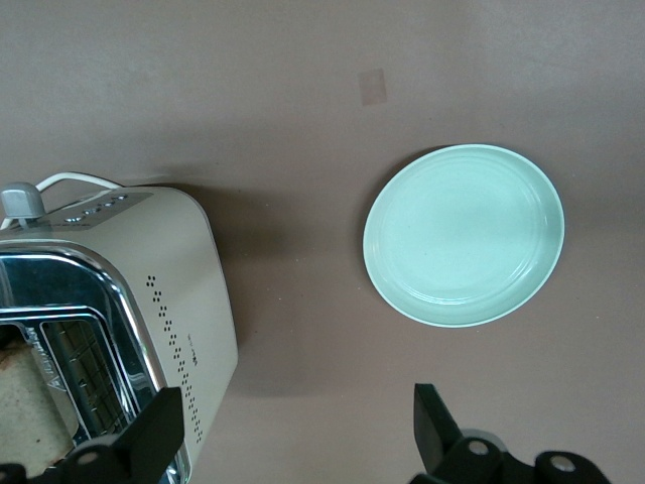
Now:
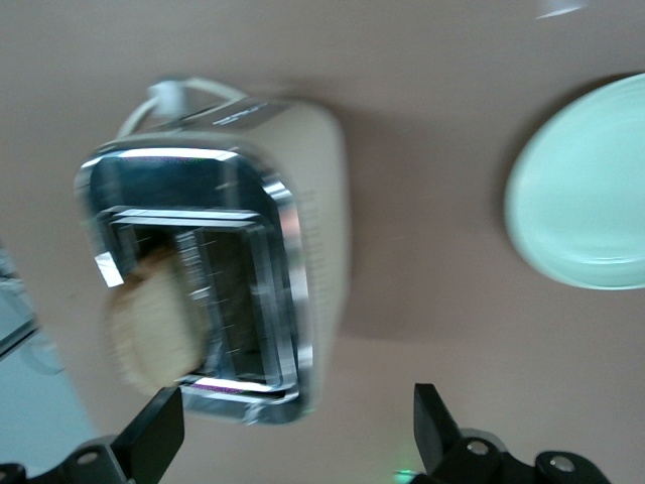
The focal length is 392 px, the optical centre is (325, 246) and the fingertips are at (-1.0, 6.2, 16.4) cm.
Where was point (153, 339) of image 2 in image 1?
[6, 435]
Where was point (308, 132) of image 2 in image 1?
[164, 218]
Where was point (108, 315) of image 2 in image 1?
out of view
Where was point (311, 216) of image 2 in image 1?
[151, 300]
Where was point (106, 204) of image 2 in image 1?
out of view
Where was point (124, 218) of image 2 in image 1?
out of view
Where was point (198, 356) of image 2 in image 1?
[65, 444]
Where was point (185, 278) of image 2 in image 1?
[43, 367]
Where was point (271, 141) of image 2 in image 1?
[111, 236]
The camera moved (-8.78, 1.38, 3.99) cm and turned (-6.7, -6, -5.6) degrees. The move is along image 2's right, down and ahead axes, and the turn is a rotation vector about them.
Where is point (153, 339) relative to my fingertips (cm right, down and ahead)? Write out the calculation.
Match in image 1: (6, 435)
Lens distortion: small
Corrected for the turn = (6, 435) rotated by (6.7, 6, 5.6) degrees = (68, 344)
Disparity in x = 68 − 153 = -85 px
Pixels from centre = 68 − 325 = -257 px
Depth = (focal length × move right − pixels from centre × move ahead) ÷ disparity = (392 × (-8.78) − (-257) × 3.99) ÷ (-85) = (-3441.76 − (-1025.43)) ÷ (-85) = -2416.33 ÷ (-85) = 28.4 cm
Right of the camera ≈ -12.6 cm
Down from the camera ≈ 6.8 cm
From the fingertips = (right, down, depth) − fingertips = (-12.6, 6.8, 28.4) − (-1.0, 6.2, 16.4) = (-11.6, 0.6, 12.0) cm
Between the fingers? no
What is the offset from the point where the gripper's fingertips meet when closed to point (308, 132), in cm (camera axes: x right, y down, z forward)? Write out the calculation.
Match in image 1: (164, 218)
Lens distortion: small
Corrected for the turn = (164, 218) rotated by (6.7, 6, 5.6) degrees = (213, 160)
Disparity in x = 213 − 308 = -95 px
Pixels from centre = 213 − 325 = -112 px
Depth = (focal length × move right − pixels from centre × move ahead) ÷ disparity = (392 × (-8.78) − (-112) × 3.99) ÷ (-95) = (-3441.76 − (-446.88)) ÷ (-95) = -2994.88 ÷ (-95) = 31.5 cm
Right of the camera = (x − centre x) × depth ÷ focal length = (308 − 325) × 31.5 ÷ 392 = -1.4 cm
Down from the camera = (y − centre y) × depth ÷ focal length = (132 − 246) × 31.5 ÷ 392 = -9.2 cm
From the fingertips = (right, down, depth) − fingertips = (-1.4, -9.2, 31.5) − (-1.0, 6.2, 16.4) = (-0.4, -15.4, 15.1) cm
Between the fingers? no
